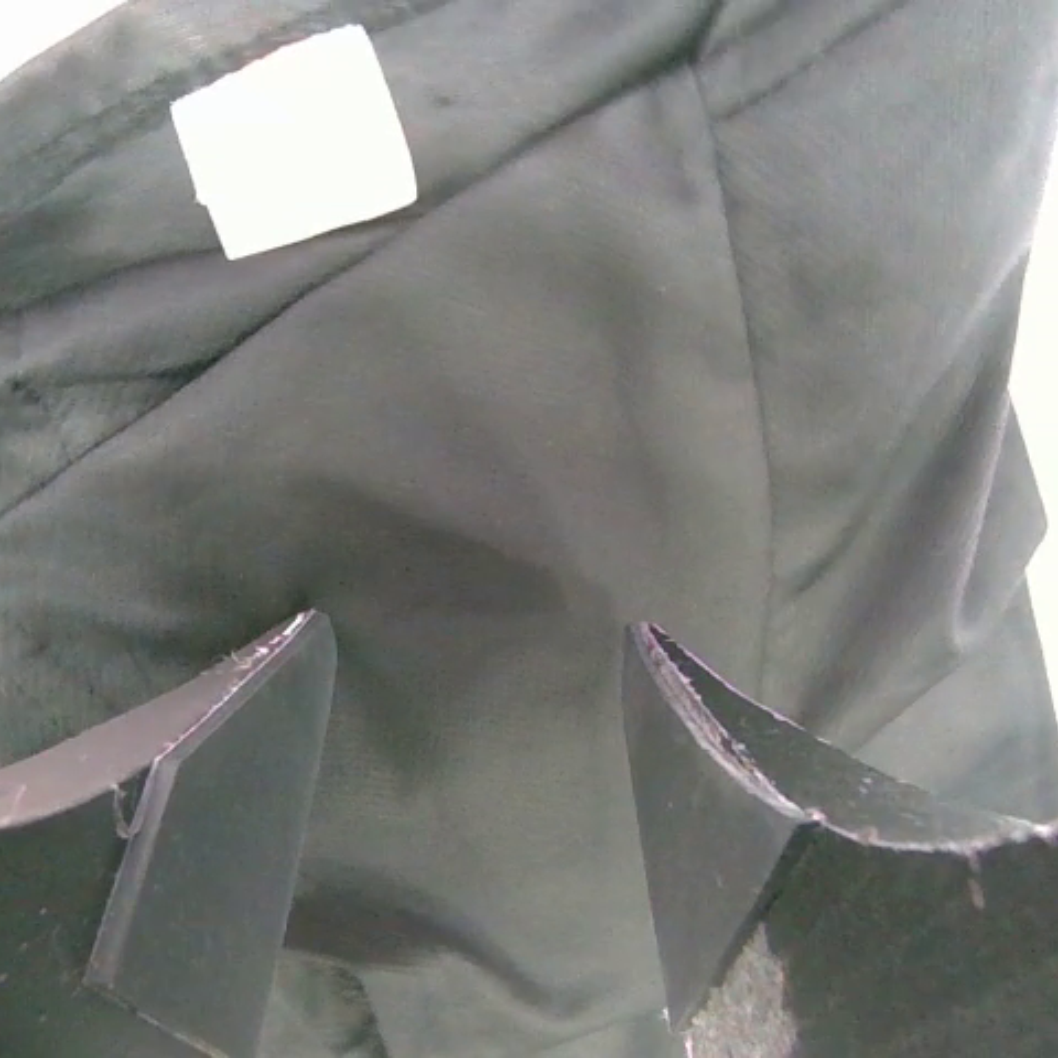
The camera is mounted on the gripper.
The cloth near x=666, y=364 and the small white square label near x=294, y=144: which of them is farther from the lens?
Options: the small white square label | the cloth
the cloth
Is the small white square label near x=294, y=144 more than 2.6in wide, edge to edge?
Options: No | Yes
No
